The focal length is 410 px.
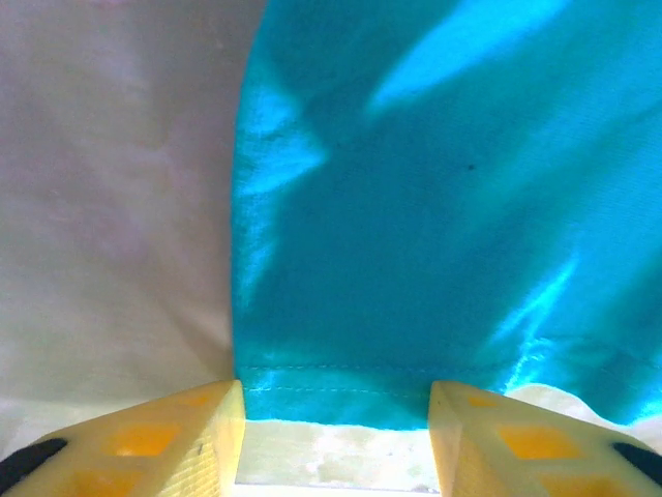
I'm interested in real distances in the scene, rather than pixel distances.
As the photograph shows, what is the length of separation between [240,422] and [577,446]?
2.61 inches

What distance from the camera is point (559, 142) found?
7.1 centimetres

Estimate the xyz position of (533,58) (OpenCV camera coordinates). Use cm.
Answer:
(3.2, -3.0, 6.3)

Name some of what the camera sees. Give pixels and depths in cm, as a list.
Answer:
- stitched hem (341, 378): 9.2 cm

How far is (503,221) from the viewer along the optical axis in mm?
77

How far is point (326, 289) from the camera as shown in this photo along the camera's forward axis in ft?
0.265

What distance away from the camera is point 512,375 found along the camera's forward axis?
96mm

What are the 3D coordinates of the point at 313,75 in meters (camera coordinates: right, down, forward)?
(-0.003, -0.026, 0.061)

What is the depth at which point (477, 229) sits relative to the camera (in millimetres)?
77

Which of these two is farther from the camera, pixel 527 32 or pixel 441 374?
pixel 441 374

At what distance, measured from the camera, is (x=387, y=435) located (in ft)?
0.385

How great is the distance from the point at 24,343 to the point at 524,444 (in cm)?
9.8

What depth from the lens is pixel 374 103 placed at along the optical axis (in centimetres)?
6.4

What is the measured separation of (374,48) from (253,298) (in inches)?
1.95

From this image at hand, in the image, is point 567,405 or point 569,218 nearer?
point 569,218

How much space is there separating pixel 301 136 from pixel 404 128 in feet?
0.056

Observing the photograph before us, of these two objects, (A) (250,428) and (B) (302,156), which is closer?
(B) (302,156)

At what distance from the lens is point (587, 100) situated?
67 mm
